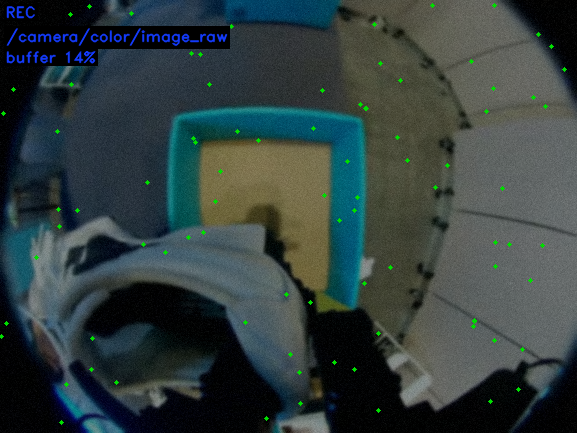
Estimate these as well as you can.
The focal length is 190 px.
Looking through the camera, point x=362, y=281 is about 56 in away.
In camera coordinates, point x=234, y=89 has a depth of 13 in.
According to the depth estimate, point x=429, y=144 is 55 in from the camera.
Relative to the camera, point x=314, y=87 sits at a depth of 15 in.
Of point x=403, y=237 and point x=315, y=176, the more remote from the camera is point x=403, y=237.
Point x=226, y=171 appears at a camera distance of 14 in.
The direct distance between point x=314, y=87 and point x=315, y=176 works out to 9 in.
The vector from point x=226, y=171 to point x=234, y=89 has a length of 8 in.
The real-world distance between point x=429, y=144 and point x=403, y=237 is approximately 36 in.
